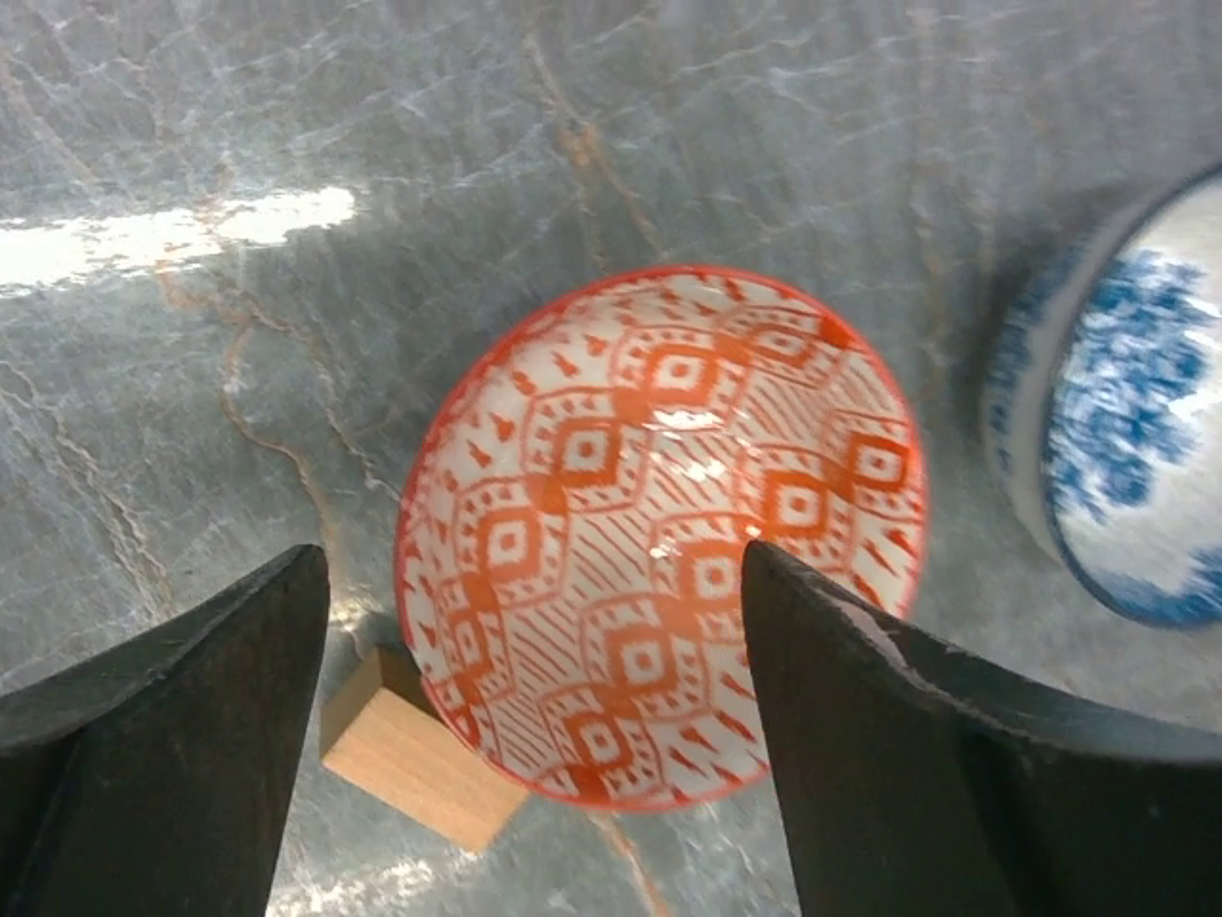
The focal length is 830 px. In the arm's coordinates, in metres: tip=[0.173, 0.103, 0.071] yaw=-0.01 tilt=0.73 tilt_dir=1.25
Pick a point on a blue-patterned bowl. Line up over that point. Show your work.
Blue-patterned bowl: at (1161, 392)
Spot straight below the gripper: (478, 500)
Offset right in the image ≈ 0.212 m
Offset up in the image ≈ 0.017 m
Image right, in the arm's axes = (cos(yaw), sin(yaw)) = (cos(-0.01), sin(-0.01)) = (1.000, -0.010)
Image up, in the arm's axes = (-sin(yaw), cos(yaw)) = (0.010, 1.000)
Move = offset right × image right + offset up × image up = 0.212 × (1.000, -0.010) + 0.017 × (0.010, 1.000) = (0.212, 0.015) m
Goal = tip + move = (0.173, 0.103) + (0.212, 0.015) = (0.385, 0.118) m
Distance to move = √(0.212² + 0.015²) = 0.213 m
Lined up before the move (within 0.02 m)? 0.213 ≥ 0.02, so no
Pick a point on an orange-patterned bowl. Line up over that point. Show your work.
Orange-patterned bowl: at (678, 421)
Spot straight below the gripper: (478, 500)
Offset right in the image ≈ 0.053 m
Offset up in the image ≈ 0.016 m
Image right, in the arm's axes = (cos(yaw), sin(yaw)) = (cos(-0.01), sin(-0.01)) = (1.000, -0.010)
Image up, in the arm's axes = (-sin(yaw), cos(yaw)) = (0.010, 1.000)
Move = offset right × image right + offset up × image up = 0.053 × (1.000, -0.010) + 0.016 × (0.010, 1.000) = (0.053, 0.015) m
Goal = tip + move = (0.173, 0.103) + (0.053, 0.015) = (0.226, 0.118) m
Distance to move = √(0.053² + 0.015²) = 0.055 m
Lined up before the move (within 0.02 m)? 0.055 ≥ 0.02, so no
